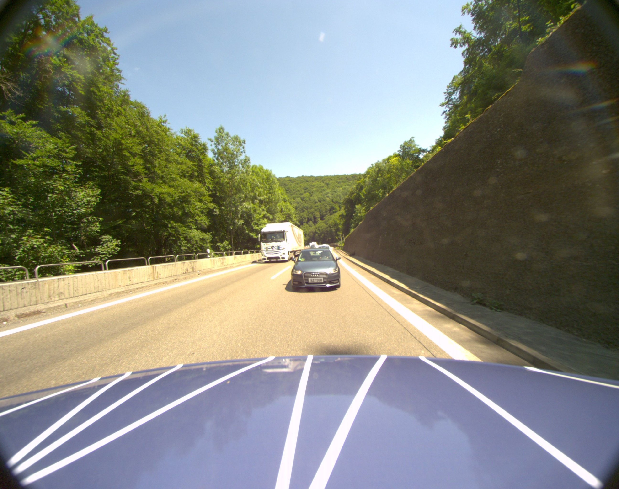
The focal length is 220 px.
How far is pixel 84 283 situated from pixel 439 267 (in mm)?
11424

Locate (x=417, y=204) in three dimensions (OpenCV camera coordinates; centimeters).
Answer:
(464, -186, 942)

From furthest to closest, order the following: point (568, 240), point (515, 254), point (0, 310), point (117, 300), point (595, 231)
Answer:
point (117, 300), point (0, 310), point (515, 254), point (568, 240), point (595, 231)

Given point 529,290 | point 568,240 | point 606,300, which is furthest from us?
point 529,290

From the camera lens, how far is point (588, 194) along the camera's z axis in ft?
10.4

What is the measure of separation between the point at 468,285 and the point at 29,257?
52.2ft

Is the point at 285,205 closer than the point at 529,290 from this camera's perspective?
No

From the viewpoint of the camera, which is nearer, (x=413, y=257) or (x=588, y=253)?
(x=588, y=253)

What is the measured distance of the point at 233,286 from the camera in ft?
31.2

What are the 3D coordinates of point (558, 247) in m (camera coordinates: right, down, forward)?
(3.85, 0.00, 3.38)

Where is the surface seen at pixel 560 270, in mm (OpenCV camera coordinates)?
(3752, 349, 3271)

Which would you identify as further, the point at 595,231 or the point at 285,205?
the point at 285,205

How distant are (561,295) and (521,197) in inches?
80.6

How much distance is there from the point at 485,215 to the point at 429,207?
3.11m

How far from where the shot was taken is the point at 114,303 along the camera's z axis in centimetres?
711

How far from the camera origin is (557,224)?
3490 millimetres

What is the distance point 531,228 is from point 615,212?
1116 mm

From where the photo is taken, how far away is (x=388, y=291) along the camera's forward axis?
24.3 ft

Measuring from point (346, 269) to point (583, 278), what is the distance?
36.0 ft

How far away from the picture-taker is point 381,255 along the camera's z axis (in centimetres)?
1309

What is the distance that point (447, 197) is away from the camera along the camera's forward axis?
702 cm

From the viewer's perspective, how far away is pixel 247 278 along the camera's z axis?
11.7 m

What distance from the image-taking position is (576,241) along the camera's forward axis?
3143 mm
